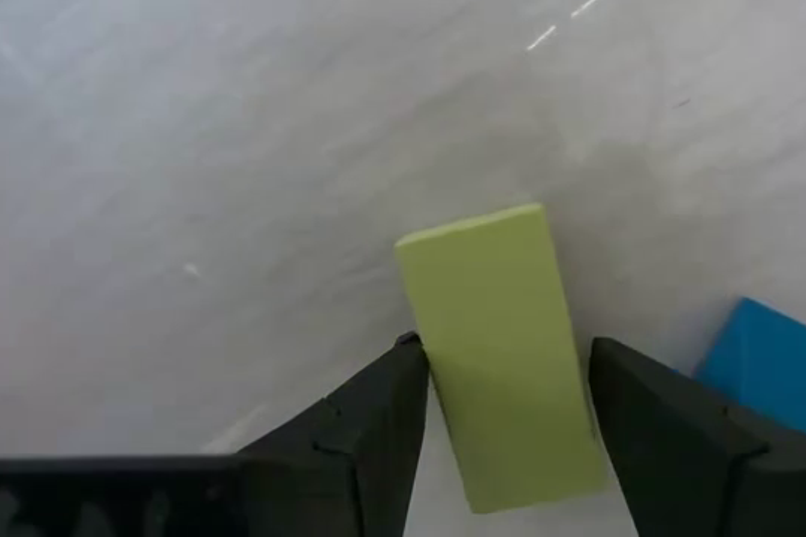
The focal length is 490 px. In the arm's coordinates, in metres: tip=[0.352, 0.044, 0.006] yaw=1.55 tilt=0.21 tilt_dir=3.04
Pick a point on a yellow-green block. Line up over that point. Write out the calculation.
Yellow-green block: at (479, 262)
Going straight down, the gripper lands at: (512, 356)
Offset right in the picture ~ -0.008 m
Offset up in the picture ~ 0.023 m
Picture right, in the arm's axes = (cos(yaw), sin(yaw)) = (cos(1.55), sin(1.55)) = (0.021, 1.000)
Picture up, in the arm's axes = (-sin(yaw), cos(yaw)) = (-1.000, 0.021)
Move = offset right * picture right + offset up * picture up = -0.008 * (0.021, 1.000) + 0.023 * (-1.000, 0.021) = (-0.023, -0.008) m
New position = tip + move = (0.352, 0.044) + (-0.023, -0.008) = (0.329, 0.036) m
Length of the move = sqrt((-0.023)**2 + (-0.008)**2) = 0.024 m
Lined up before moving (within 0.02 m)? 0.024 >= 0.02, so no
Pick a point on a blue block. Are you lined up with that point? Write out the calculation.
Blue block: at (778, 365)
Going straight down, the gripper lands at: (512, 356)
Offset right in the picture ~ 0.051 m
Offset up in the picture ~ 0.002 m
Picture right, in the arm's axes = (cos(yaw), sin(yaw)) = (cos(1.55), sin(1.55)) = (0.021, 1.000)
Picture up, in the arm's axes = (-sin(yaw), cos(yaw)) = (-1.000, 0.021)
Move = offset right * picture right + offset up * picture up = 0.051 * (0.021, 1.000) + 0.002 * (-1.000, 0.021) = (-0.001, 0.051) m
New position = tip + move = (0.352, 0.044) + (-0.001, 0.051) = (0.351, 0.095) m
Length of the move = sqrt((-0.001)**2 + 0.051**2) = 0.051 m
Lined up (within 0.02 m)? 0.051 >= 0.02, so no
